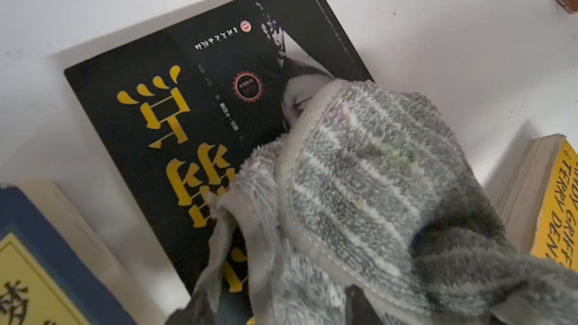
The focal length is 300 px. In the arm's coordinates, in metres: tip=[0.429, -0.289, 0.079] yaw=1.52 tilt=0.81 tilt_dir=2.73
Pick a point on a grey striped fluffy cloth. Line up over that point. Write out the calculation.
Grey striped fluffy cloth: at (358, 203)
Spot straight below the gripper: (253, 286)
Gap right in the picture: about 0.043 m
Gap up in the picture: about 0.029 m
Picture right, in the arm's axes = (cos(yaw), sin(yaw)) = (cos(1.52), sin(1.52)) = (0.051, 0.999)
Picture up, in the arm's axes = (-sin(yaw), cos(yaw)) = (-0.999, 0.051)
Move = gap right * picture right + gap up * picture up = 0.043 * (0.051, 0.999) + 0.029 * (-0.999, 0.051) = (-0.027, 0.044) m
Goal = tip + move = (0.429, -0.289) + (-0.027, 0.044) = (0.402, -0.245) m
Distance to move = sqrt((-0.027)^2 + 0.044^2) = 0.052 m
Lined up already (within 0.02 m)? 0.052 >= 0.02, so no
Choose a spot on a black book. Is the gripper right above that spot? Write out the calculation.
Black book: at (199, 92)
Spot straight below the gripper: (253, 286)
Gap right in the picture: about -0.023 m
Gap up in the picture: about 0.080 m
Picture right, in the arm's axes = (cos(yaw), sin(yaw)) = (cos(1.52), sin(1.52)) = (0.051, 0.999)
Picture up, in the arm's axes = (-sin(yaw), cos(yaw)) = (-0.999, 0.051)
Move = gap right * picture right + gap up * picture up = -0.023 * (0.051, 0.999) + 0.080 * (-0.999, 0.051) = (-0.081, -0.019) m
Goal = tip + move = (0.429, -0.289) + (-0.081, -0.019) = (0.348, -0.308) m
Distance to move = sqrt((-0.081)^2 + (-0.019)^2) = 0.083 m
Lined up (within 0.02 m)? 0.083 >= 0.02, so no
